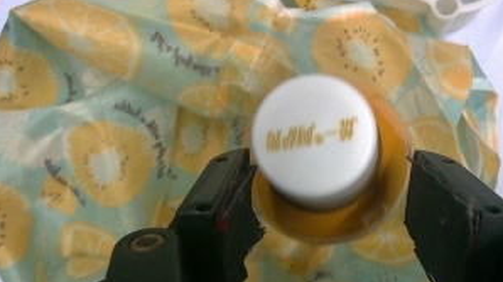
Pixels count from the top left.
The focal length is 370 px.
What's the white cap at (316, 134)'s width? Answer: approximately 33 mm
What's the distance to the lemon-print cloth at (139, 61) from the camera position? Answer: approximately 180 mm
